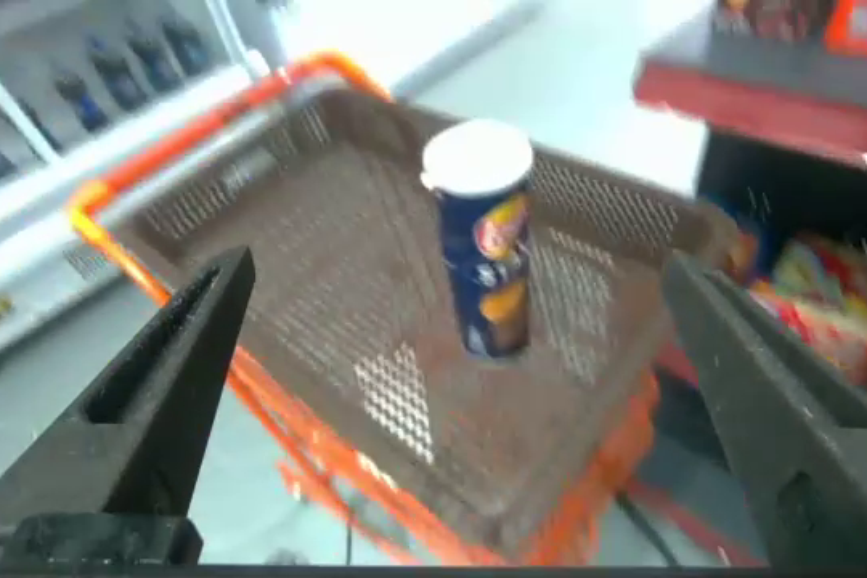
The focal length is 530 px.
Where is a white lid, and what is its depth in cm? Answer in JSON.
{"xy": [477, 154], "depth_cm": 34.9}
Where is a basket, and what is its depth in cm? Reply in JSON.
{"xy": [474, 434], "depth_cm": 45.6}
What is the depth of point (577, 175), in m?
0.523
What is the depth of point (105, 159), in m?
1.513
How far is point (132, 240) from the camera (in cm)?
58.9
